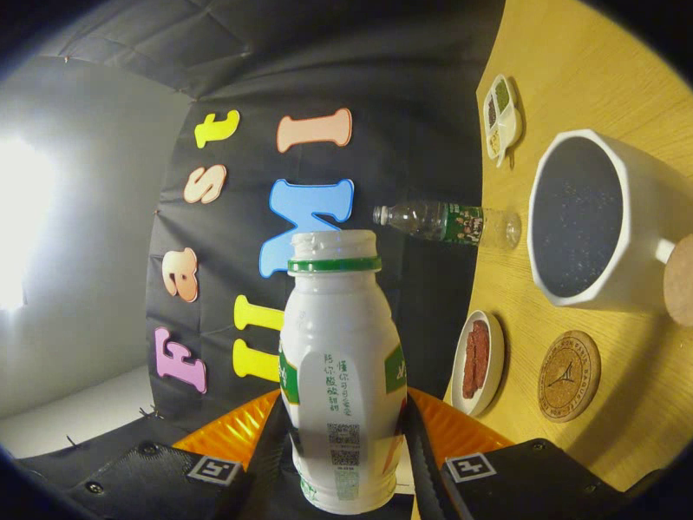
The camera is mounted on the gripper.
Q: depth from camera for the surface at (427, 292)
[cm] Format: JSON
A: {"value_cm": 76.3}
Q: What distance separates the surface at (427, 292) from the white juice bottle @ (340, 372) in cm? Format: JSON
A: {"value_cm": 71.0}
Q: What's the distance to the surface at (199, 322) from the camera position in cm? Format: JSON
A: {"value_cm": 96.8}
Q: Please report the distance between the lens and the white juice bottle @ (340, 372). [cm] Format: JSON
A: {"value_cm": 9.3}
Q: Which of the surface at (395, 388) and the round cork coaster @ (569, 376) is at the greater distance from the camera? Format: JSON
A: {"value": "round cork coaster @ (569, 376)"}
